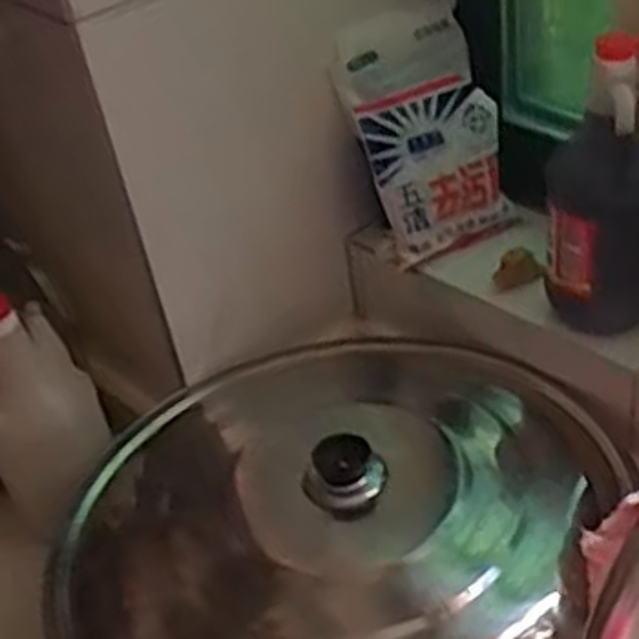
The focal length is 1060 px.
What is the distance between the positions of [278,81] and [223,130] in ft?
0.189

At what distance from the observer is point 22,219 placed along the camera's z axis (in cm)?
110.1

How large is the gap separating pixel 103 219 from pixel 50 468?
0.352m

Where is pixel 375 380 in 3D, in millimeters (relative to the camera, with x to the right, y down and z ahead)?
(46, 50, 861)

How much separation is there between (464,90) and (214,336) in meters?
0.305

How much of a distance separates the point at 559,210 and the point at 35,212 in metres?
0.563

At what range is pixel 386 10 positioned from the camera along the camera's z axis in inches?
34.05

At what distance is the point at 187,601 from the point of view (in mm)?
797

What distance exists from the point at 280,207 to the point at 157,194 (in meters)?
0.111

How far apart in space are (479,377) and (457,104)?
22.9cm

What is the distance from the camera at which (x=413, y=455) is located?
728 millimetres

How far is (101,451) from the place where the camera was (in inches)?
33.35

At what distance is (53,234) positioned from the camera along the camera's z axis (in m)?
1.125

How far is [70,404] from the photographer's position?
83.1 centimetres

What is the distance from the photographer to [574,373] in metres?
0.800

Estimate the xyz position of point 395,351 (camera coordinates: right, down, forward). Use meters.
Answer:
(0.062, 0.026, 0.861)

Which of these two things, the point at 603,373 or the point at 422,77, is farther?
the point at 422,77

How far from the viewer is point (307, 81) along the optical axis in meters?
0.860

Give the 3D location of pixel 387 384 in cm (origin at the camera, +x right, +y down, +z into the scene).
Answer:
(5.6, 5.3, 85.9)
